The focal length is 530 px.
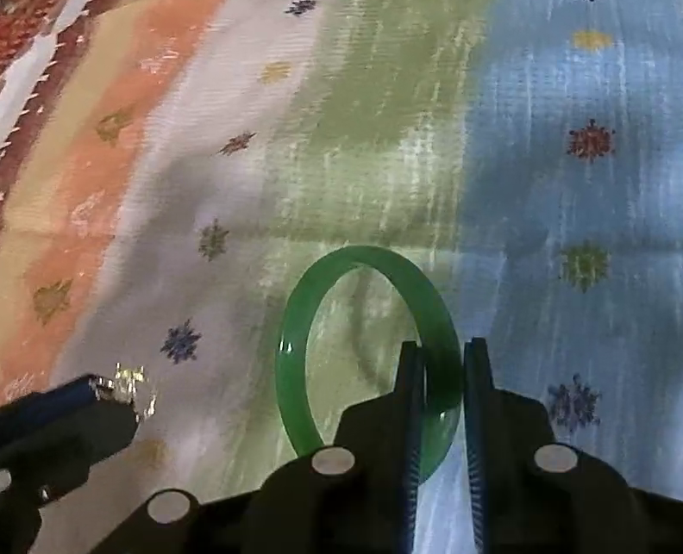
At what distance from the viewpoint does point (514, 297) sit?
8.21 inches

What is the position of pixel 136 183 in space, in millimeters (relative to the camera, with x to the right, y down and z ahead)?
(-137, -58, 327)

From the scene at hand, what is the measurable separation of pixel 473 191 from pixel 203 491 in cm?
19.1

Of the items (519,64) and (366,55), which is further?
(366,55)

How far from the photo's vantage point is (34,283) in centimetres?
34.3

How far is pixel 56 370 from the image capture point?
29.7 cm

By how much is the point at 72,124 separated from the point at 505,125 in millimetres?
358

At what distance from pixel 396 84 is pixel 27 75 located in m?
0.48

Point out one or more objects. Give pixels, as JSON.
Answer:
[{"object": "green bangle", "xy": [308, 310]}]

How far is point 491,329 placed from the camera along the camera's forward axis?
0.686ft

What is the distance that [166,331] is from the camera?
27.4 centimetres

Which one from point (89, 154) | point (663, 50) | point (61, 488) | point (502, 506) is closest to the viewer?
point (502, 506)

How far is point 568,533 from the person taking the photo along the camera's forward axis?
6.2 cm

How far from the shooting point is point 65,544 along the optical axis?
0.25 m

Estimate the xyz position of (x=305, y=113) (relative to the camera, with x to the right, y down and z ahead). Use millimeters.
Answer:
(-22, -91, 288)

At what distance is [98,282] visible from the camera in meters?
0.31

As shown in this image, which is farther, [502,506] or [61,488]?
[61,488]

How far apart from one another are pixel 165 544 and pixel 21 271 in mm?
371
